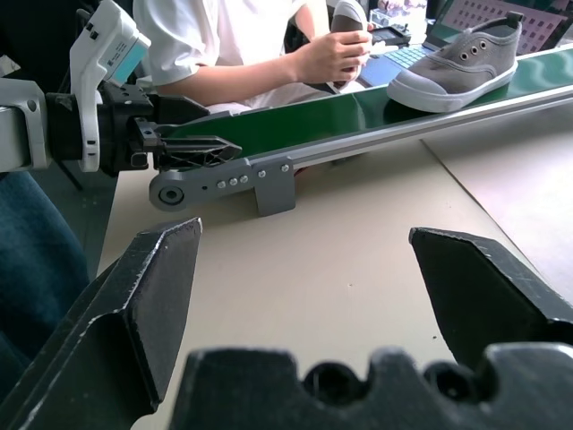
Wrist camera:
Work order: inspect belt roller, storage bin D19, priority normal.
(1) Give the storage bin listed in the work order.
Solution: Bin D19.
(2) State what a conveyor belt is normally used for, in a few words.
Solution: Moving items along a line.
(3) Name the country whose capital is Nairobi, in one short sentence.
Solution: Nairobi is the capital of Kenya.
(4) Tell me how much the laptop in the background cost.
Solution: Can't tell from the photo.
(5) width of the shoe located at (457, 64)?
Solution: 5.8 cm.
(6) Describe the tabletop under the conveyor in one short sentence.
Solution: It is a plain, smooth, pale beige surface with a visible seam.
